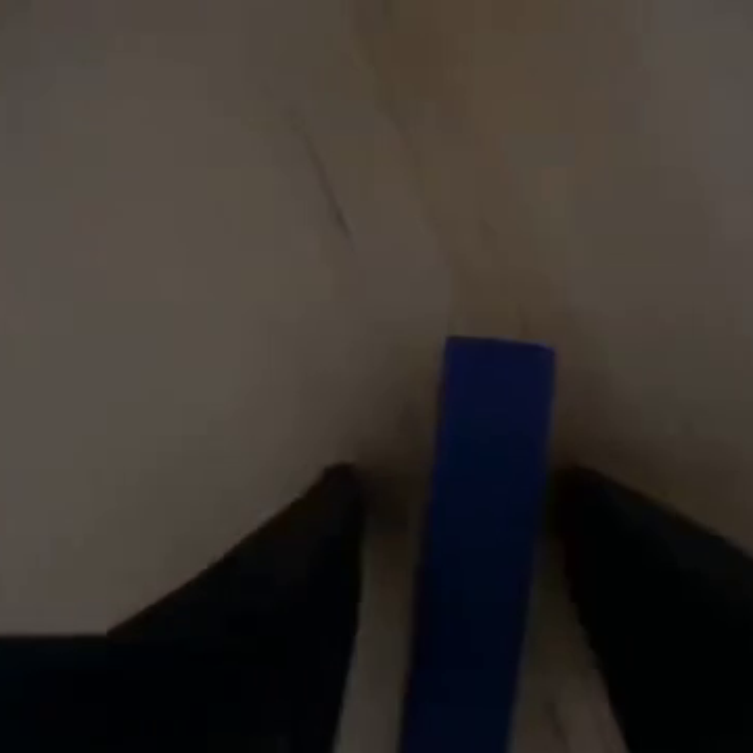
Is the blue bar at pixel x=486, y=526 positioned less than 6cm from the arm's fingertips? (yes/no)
Yes.

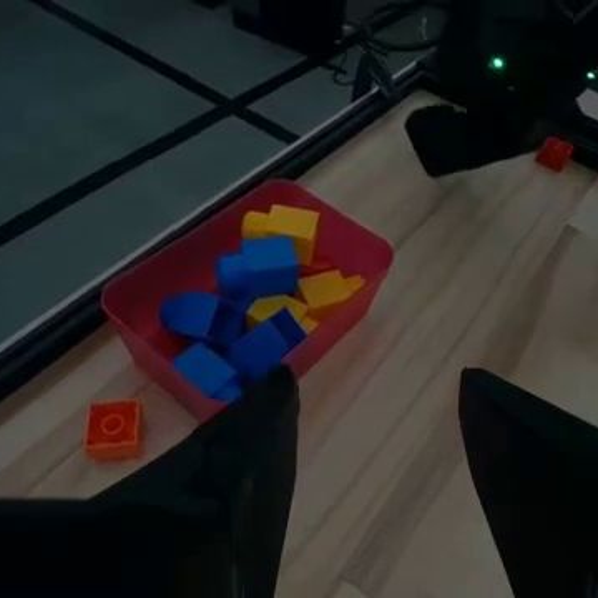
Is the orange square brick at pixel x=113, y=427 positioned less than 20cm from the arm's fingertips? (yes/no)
No.

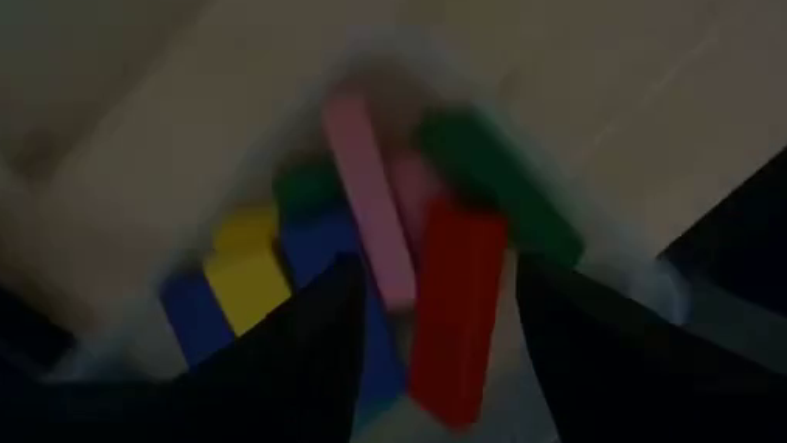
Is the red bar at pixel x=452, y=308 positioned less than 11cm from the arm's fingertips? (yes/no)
Yes.

